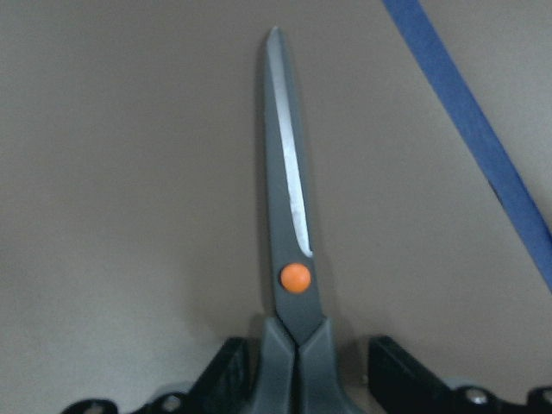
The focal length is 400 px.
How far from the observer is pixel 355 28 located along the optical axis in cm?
13.2

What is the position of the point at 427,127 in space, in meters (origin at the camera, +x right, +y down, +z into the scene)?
(0.051, -0.028, 0.135)

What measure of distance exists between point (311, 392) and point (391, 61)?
0.360 ft

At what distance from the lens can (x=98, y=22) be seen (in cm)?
13.3

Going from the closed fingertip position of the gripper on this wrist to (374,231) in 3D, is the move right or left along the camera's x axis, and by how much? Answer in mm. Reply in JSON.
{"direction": "right", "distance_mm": 22}

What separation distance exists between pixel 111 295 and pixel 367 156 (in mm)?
103

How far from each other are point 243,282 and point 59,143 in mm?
80

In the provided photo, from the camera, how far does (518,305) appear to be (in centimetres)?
14.3

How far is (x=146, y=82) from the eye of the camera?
0.135 meters

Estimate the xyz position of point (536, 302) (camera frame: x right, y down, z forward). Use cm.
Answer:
(9.2, 3.3, 14.2)

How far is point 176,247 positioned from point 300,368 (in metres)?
0.059

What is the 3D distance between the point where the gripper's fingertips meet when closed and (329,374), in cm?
3.5

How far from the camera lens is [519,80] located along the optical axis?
0.436 ft

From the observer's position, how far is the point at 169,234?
14.1 cm

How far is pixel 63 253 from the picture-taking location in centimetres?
14.3

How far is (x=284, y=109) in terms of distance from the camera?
0.132 m

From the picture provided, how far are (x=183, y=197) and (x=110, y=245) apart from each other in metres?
0.031

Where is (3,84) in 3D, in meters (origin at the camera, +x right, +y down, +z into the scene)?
(-0.093, -0.043, 0.136)

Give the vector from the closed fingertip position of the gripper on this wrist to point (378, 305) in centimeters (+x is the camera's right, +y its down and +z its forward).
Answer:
(2.4, -2.3, -1.7)

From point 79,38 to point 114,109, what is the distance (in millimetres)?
26

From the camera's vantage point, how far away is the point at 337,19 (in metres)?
0.131
